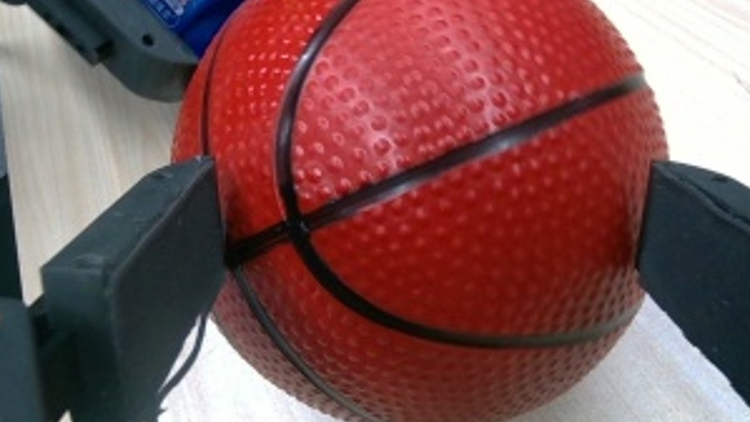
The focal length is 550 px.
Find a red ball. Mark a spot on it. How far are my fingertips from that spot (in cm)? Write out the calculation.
Where the fingertips would meet: at (423, 182), depth ~ 11.2 cm
Red ball: at (420, 111), depth ~ 8.0 cm
Ahead = object depth - fingertip depth = 8.0 - 11.2 = -3.2 cm
Right of the fingertips ~ -0.3 cm
Down from the fingertips ~ -1.2 cm
Total distance = sqrt(ahead**2 + right**2 + down**2) = sqrt((-3.2)**2 + (-0.3)**2 + (-1.2)**2) = 3.4 cm
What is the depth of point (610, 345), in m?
0.106
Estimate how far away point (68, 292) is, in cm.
5.8
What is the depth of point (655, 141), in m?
0.098
